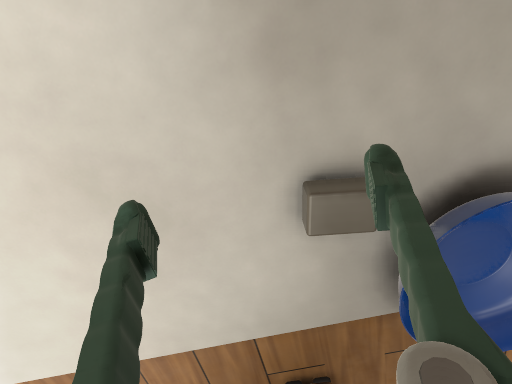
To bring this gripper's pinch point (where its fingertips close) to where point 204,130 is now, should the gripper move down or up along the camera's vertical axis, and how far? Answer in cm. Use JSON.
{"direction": "up", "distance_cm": 8.3}

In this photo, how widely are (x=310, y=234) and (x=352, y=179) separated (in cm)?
9.7

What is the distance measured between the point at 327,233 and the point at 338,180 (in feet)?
0.248

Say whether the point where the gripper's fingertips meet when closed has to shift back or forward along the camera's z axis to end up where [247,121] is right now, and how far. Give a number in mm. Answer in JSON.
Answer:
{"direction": "forward", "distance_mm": 214}

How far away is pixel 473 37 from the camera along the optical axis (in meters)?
0.355

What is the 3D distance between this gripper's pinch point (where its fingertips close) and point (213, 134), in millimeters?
241

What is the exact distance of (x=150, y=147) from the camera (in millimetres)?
402

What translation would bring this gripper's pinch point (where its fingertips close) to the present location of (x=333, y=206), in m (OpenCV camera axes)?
(0.103, 0.017, 0.224)

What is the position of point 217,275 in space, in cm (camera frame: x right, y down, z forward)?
(-6.5, 14.0, 50.6)

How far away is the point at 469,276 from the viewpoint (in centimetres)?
51.6

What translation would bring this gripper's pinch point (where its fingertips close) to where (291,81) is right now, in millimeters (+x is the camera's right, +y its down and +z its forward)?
(44, -139, 194)

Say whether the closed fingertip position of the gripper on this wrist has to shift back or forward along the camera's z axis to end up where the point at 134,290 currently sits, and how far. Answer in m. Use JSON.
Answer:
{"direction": "back", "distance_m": 0.049}

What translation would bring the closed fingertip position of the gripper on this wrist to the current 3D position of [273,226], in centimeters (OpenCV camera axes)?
(2.7, 5.1, 28.8)

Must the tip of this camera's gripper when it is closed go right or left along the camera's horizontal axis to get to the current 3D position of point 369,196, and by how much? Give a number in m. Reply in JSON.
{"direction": "right", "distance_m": 0.064}

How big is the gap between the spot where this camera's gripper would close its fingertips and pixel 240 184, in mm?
256

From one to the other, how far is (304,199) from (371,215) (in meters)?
0.092

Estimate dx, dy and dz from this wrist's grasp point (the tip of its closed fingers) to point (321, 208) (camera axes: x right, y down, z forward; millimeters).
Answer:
(87, 19, 224)

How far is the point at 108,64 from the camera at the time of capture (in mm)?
355

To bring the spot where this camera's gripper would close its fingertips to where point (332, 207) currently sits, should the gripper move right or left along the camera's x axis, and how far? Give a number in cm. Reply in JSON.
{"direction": "right", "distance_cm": 10.2}

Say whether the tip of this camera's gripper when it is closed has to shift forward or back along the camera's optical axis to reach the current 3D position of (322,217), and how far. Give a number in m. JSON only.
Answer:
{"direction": "forward", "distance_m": 0.231}
